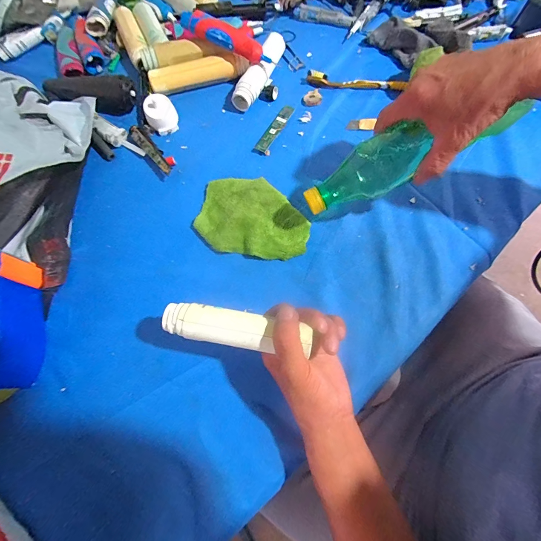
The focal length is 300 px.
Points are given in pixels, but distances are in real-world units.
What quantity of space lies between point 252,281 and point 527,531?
1.056ft

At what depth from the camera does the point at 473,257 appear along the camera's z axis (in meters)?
0.360

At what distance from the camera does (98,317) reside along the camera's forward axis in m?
0.358

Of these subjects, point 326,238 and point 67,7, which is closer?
point 326,238

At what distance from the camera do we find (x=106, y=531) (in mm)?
283

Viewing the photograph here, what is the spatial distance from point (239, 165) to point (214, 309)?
233 millimetres

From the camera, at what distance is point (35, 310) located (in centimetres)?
35.0

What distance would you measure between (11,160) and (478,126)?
59.1cm

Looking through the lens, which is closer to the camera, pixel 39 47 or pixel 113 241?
pixel 113 241

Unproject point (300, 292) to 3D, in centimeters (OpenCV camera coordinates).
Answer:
(3.6, 2.5, 35.4)

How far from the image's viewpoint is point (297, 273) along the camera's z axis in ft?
1.187

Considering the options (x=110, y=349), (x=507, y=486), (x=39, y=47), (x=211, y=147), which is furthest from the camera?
(x=39, y=47)

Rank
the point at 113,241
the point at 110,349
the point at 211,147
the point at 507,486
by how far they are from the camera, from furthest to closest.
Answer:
the point at 211,147 → the point at 113,241 → the point at 110,349 → the point at 507,486

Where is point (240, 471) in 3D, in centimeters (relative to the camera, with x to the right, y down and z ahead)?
(-3.0, 19.7, 29.5)

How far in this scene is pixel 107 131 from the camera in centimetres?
43.5

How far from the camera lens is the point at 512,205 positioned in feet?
1.265

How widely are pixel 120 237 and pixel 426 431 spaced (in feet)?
1.488

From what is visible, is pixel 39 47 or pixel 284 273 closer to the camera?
pixel 284 273

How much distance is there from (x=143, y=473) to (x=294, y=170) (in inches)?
15.51

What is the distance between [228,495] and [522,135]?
1.870ft

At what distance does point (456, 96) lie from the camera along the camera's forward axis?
0.261 m

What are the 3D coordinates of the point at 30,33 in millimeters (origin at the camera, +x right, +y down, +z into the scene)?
(-410, -405, 515)

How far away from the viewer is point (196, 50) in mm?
457
